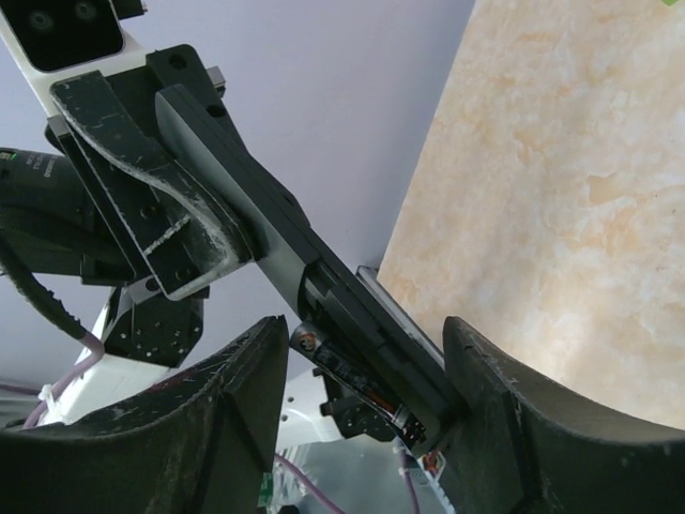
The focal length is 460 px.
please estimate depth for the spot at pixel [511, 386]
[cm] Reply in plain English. 8.6 cm.
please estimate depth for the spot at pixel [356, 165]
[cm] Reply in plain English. 73.0 cm.
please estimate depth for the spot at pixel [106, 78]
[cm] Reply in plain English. 20.6 cm.
